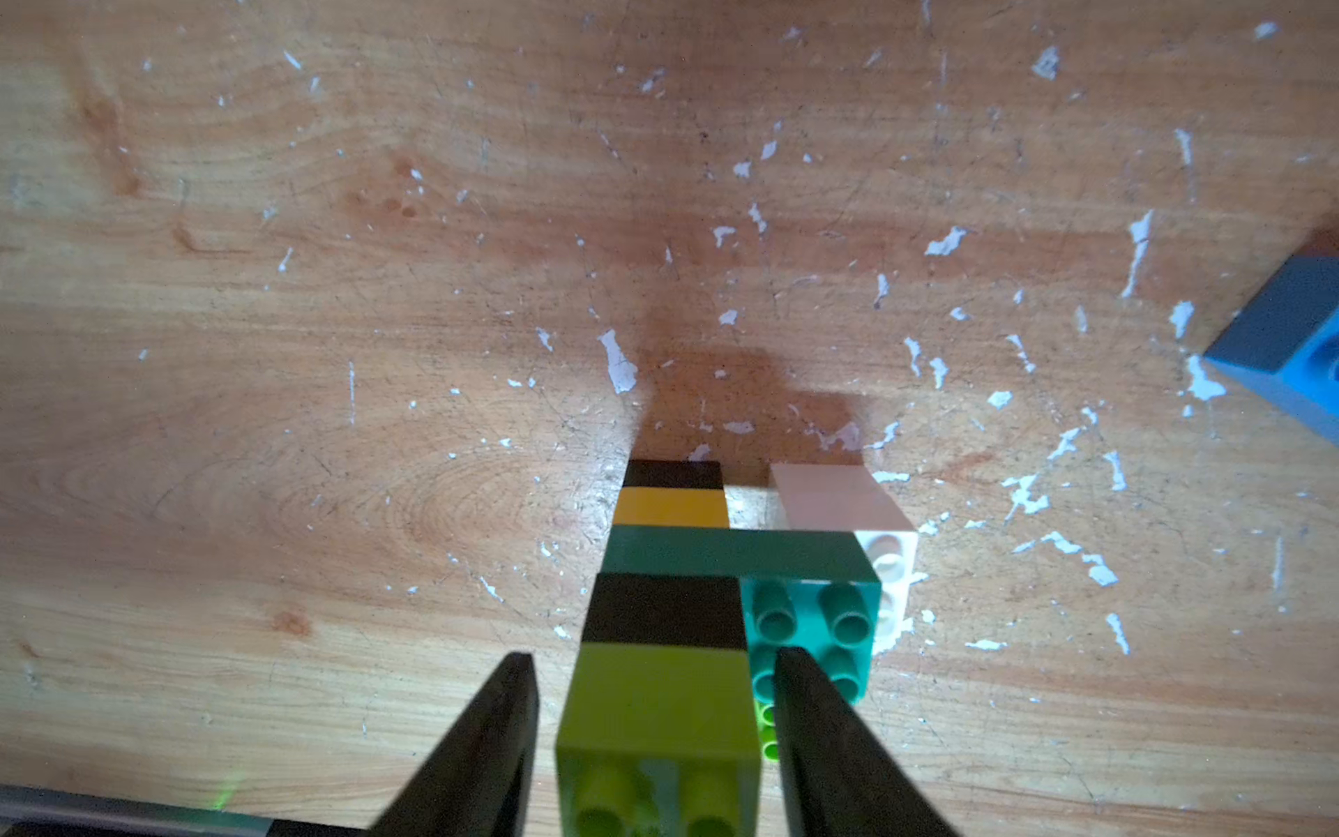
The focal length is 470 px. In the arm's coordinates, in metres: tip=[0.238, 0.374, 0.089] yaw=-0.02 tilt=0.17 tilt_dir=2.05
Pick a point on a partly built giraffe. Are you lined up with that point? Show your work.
Partly built giraffe: at (667, 616)
Where the gripper would land: (657, 675)
Offset right in the picture: about 0.002 m
Offset up in the picture: about 0.011 m
Picture right, in the arm's axes = (cos(yaw), sin(yaw)) = (cos(-0.02), sin(-0.02)) = (1.000, -0.020)
Picture up, in the arm's axes = (-sin(yaw), cos(yaw)) = (0.020, 1.000)
Move = offset right * picture right + offset up * picture up = 0.002 * (1.000, -0.020) + 0.011 * (0.020, 1.000) = (0.002, 0.011) m
Target = tip + move = (0.238, 0.374) + (0.002, 0.011) = (0.240, 0.385) m
Length of the move = sqrt(0.002^2 + 0.011^2) = 0.011 m
Lined up (within 0.02 m)? 0.011 < 0.02, so yes
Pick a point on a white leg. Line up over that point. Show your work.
White leg: at (840, 499)
Where the gripper would land: (657, 675)
Offset right in the picture: about 0.050 m
Offset up in the picture: about 0.011 m
Picture right, in the arm's axes = (cos(yaw), sin(yaw)) = (cos(-0.02), sin(-0.02)) = (1.000, -0.020)
Picture up, in the arm's axes = (-sin(yaw), cos(yaw)) = (0.020, 1.000)
Move = offset right * picture right + offset up * picture up = 0.050 * (1.000, -0.020) + 0.011 * (0.020, 1.000) = (0.050, 0.010) m
Target = tip + move = (0.238, 0.374) + (0.050, 0.010) = (0.288, 0.384) m
Length of the move = sqrt(0.050^2 + 0.010^2) = 0.051 m
Already lined up (within 0.02 m)? 0.051 >= 0.02, so no
